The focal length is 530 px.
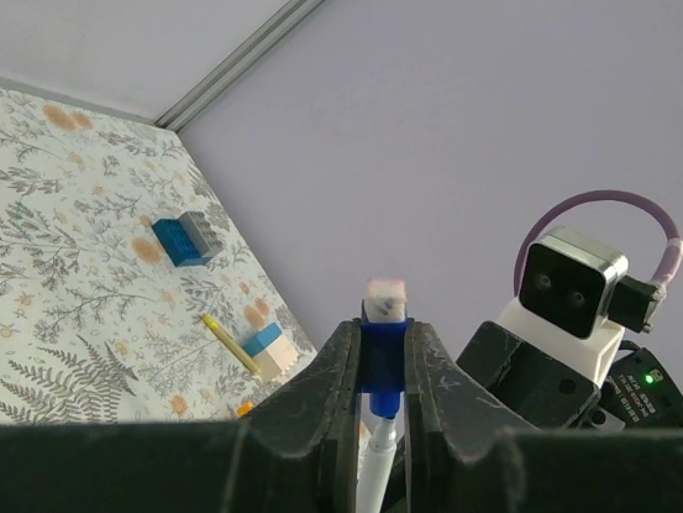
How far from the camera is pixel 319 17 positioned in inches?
34.31

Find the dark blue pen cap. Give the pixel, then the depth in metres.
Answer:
(385,352), 0.132 metres

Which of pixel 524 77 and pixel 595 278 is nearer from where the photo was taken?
pixel 595 278

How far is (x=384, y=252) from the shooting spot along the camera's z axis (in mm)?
859

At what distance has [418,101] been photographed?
0.826 meters

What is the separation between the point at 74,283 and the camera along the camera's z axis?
1.822ft

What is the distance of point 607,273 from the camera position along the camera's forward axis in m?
0.225

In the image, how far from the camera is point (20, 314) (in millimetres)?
484

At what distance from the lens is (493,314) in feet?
2.643

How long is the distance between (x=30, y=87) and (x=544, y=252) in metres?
0.707

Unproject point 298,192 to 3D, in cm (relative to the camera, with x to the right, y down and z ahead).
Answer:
(-6.9, -10.7, 90.2)

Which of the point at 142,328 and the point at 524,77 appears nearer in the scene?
the point at 142,328

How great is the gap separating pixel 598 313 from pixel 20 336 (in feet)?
1.491

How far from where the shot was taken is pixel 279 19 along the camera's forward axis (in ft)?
2.860

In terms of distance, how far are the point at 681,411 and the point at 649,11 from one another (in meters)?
0.662

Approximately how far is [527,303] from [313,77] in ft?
2.333

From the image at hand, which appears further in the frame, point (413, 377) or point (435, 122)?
point (435, 122)

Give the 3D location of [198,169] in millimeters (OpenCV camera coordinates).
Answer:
(-240, -147, 934)
